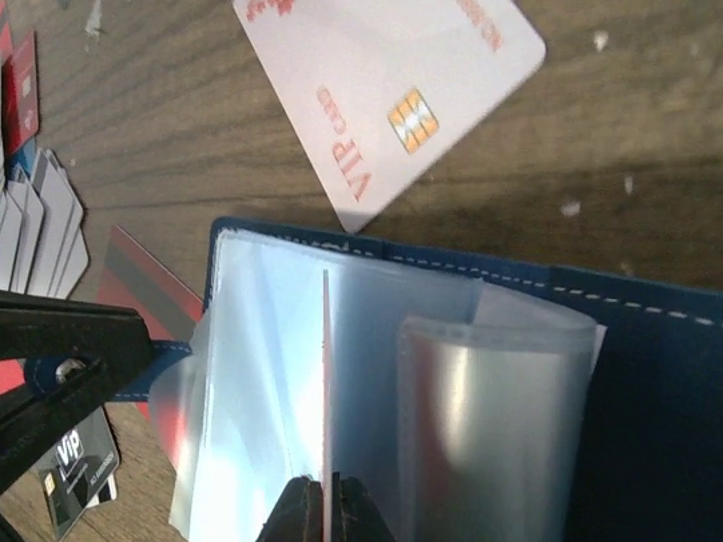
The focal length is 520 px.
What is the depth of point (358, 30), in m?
0.119
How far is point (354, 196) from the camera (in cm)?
12.1
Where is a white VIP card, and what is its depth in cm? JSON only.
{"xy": [400, 76], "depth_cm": 11.2}
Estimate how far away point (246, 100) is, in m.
0.148
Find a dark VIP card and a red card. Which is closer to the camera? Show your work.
Dark VIP card: at (79, 466), depth ≈ 23.1 cm
Red card: at (19, 70), depth ≈ 27.4 cm
Comparison: 23.1 < 27.4
Closer: dark VIP card
